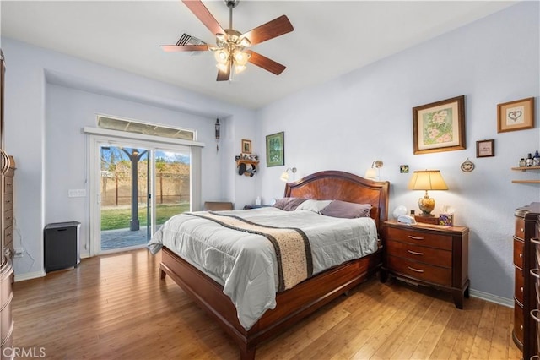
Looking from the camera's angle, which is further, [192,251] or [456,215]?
[456,215]

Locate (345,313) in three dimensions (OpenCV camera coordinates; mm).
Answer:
(746, 1312, 2221)

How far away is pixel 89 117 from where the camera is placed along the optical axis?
3.95 meters

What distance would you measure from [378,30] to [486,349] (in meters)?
3.26

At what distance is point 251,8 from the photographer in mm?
2359

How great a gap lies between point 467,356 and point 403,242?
116cm

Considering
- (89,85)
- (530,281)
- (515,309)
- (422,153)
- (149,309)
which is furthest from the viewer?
(89,85)

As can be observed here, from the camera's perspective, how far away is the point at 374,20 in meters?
2.54

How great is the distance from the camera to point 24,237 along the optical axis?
117 inches

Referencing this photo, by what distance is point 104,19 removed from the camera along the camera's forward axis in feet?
8.30

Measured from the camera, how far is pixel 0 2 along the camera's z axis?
7.62 ft

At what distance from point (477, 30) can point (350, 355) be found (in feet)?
11.6

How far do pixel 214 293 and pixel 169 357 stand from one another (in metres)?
0.50

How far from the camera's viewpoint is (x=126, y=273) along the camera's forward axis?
3195 mm

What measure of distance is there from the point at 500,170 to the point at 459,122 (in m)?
0.66

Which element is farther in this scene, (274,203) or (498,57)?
(274,203)

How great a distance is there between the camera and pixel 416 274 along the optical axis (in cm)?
255

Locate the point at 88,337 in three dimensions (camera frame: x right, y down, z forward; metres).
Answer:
(-1.50, 1.30, 1.86)

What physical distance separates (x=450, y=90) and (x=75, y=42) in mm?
4789

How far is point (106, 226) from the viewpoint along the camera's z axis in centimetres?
440

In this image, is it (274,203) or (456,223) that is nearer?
(456,223)

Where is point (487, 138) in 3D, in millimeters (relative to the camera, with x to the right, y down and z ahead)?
(2383, -458, 2467)

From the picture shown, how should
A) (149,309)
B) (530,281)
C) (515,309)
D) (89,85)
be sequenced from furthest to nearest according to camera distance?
(89,85), (149,309), (515,309), (530,281)
